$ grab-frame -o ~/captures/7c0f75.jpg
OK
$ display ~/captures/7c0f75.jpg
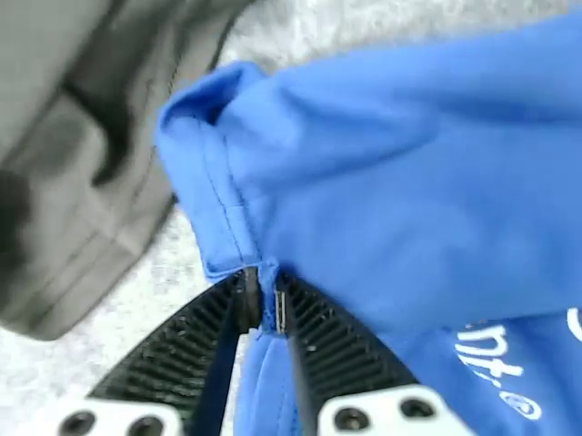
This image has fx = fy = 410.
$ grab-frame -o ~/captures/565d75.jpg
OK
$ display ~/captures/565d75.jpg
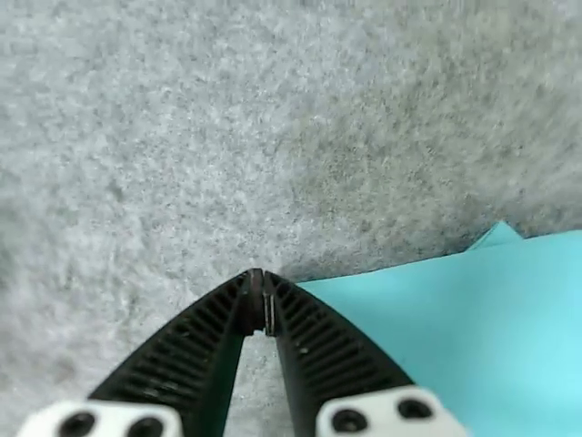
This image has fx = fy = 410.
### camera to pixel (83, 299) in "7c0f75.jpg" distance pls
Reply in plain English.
15.0 cm or so.

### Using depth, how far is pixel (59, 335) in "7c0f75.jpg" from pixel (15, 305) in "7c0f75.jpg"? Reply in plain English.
About 1.9 cm apart.

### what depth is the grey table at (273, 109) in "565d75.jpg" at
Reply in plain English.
I'd say 15.4 cm.

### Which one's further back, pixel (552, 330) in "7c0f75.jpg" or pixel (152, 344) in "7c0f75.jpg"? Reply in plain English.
Pixel (552, 330) in "7c0f75.jpg", I'd say.

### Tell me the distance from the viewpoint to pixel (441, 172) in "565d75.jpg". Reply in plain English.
Its depth is about 16.3 cm.

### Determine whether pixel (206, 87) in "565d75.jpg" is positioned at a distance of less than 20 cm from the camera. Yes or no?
Yes.

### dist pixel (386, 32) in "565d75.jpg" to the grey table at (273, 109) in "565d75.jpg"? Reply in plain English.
They're about 4.9 cm apart.

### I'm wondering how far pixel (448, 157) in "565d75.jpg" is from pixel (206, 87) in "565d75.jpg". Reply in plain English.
Roughly 9.6 cm.

